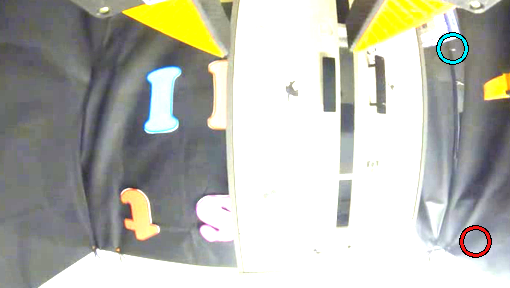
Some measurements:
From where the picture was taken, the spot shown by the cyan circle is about 71.3cm away.
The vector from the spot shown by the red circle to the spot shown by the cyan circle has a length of 99.0cm.
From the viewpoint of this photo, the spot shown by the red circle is 62.2cm away.
